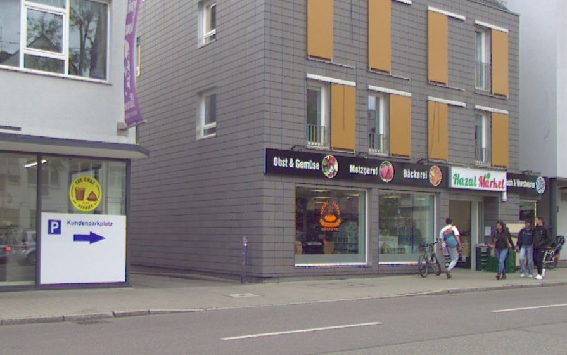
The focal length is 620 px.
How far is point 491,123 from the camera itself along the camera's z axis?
23.5m

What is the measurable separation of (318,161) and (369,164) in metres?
2.08

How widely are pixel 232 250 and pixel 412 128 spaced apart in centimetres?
726

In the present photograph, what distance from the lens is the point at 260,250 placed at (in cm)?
1665

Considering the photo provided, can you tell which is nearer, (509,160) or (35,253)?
(35,253)

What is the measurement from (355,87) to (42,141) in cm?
998

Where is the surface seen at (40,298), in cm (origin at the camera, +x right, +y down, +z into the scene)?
(-448, 214, 1091)

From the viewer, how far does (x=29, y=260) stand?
13.4 meters

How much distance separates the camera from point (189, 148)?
19.4m

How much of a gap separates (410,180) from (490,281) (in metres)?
4.35

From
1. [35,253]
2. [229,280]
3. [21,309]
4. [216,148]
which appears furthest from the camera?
[216,148]

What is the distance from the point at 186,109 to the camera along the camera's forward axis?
19.6m

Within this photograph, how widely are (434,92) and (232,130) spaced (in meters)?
7.48

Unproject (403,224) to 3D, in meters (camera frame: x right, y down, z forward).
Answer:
(3.95, 1.56, 22.01)

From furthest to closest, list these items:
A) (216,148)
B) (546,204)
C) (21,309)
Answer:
(546,204) → (216,148) → (21,309)

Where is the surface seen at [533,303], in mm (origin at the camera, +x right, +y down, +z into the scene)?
(4520, 2260, 12295)

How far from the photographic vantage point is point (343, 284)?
15.5 metres

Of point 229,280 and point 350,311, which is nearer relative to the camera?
point 350,311

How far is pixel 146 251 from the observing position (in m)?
21.4

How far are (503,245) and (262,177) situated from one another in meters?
7.77

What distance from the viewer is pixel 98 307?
1017 centimetres

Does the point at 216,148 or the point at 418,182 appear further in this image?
the point at 418,182

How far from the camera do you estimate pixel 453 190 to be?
22983mm
